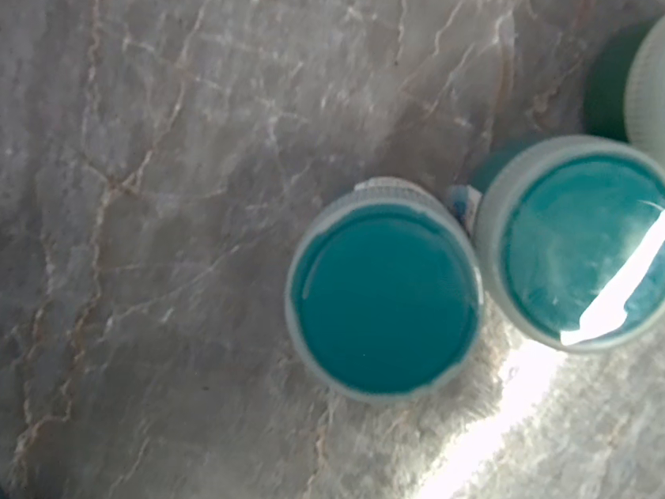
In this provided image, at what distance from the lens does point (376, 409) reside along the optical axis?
0.413 feet

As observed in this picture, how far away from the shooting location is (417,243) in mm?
85

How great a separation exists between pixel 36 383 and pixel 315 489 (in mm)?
70

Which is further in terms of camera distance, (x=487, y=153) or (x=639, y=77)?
(x=487, y=153)

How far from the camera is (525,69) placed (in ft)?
0.35

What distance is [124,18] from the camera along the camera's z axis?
0.11 meters

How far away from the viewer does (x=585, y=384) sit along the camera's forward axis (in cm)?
12.1

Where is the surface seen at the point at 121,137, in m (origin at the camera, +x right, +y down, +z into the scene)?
(-0.044, -0.022, 0.117)

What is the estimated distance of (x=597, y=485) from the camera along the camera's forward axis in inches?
4.96

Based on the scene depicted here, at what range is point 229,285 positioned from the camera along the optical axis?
122mm

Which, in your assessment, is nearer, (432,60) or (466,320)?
(466,320)

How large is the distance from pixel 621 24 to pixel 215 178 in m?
0.09

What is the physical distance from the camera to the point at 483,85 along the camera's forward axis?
109 millimetres

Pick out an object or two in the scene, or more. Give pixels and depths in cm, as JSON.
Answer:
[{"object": "grey table", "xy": [104, 22], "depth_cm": 11.2}]

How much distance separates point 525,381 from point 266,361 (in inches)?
2.39

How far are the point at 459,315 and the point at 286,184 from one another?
49mm

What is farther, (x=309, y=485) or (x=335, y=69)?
(x=309, y=485)

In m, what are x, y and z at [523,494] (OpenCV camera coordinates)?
(0.048, 0.056, 0.128)
